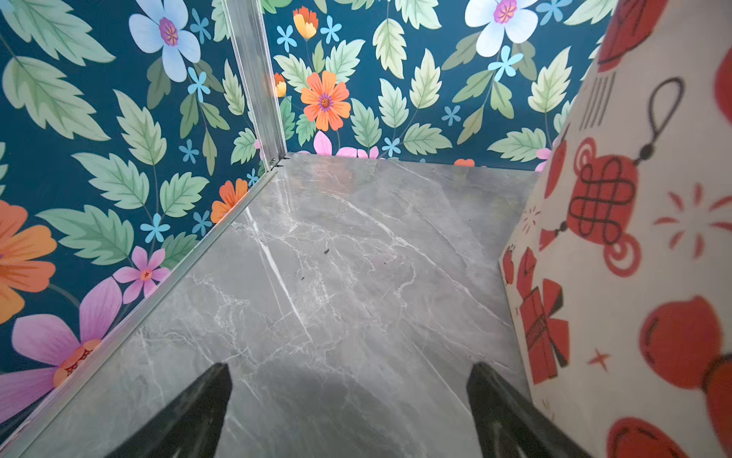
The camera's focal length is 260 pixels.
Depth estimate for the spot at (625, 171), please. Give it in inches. approx. 4 inches
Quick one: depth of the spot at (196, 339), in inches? approx. 8 inches
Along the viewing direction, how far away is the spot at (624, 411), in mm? approx. 92 millimeters
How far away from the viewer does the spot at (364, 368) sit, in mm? approx. 182 millimeters
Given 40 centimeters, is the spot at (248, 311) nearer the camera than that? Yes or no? yes
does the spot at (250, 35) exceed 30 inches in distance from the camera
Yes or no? no
